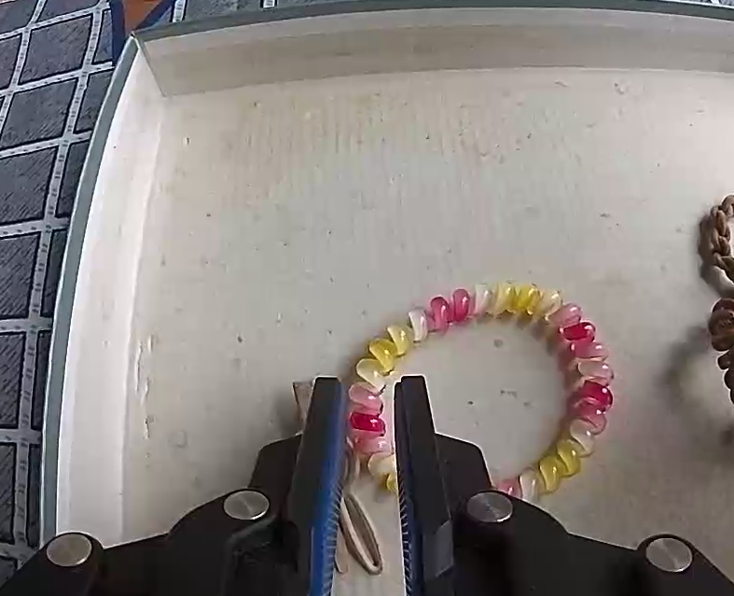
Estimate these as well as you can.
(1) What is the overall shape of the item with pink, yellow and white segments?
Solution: It is shaped like a ring with a coiled, spiralling band.
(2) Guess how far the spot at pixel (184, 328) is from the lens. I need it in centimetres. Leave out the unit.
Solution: 16.9
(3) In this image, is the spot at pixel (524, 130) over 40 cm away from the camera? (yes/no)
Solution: no
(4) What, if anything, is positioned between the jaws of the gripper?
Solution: A section of the multicoloured coiled ring is positioned between the gripper's jaws, although it is unclear whether it is being firmly held.
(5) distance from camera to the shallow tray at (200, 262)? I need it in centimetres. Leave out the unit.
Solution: 17.7
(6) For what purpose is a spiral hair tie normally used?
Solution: It is normally used to hold hair together, for example in a ponytail.
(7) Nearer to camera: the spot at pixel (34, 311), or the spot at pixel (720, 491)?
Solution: spot at pixel (720, 491)
